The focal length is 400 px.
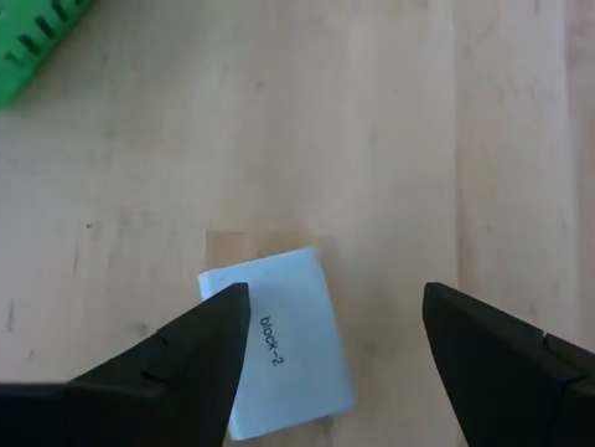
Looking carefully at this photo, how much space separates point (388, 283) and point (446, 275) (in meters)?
0.021

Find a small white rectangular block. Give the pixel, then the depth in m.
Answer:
[279,360], 0.105 m

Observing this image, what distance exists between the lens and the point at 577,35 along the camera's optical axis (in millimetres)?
155

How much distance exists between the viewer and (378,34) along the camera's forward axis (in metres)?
0.146

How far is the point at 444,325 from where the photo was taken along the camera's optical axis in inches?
3.66

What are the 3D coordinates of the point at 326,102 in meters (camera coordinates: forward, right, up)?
(0.140, 0.010, 0.042)

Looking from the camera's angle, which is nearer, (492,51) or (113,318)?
(113,318)

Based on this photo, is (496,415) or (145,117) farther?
(145,117)

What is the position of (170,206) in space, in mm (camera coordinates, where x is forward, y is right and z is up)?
(130, -41, 5)

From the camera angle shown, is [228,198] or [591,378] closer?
[591,378]

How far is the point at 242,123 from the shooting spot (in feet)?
0.448

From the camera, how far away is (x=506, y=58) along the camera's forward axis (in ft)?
0.492

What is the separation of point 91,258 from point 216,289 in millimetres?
46

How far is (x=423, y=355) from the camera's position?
13.2 centimetres

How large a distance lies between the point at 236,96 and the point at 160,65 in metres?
0.027

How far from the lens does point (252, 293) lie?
0.108m

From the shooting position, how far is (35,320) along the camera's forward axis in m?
0.122

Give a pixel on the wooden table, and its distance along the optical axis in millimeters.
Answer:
(497, 148), 145 millimeters

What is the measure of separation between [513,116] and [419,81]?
3.8 cm
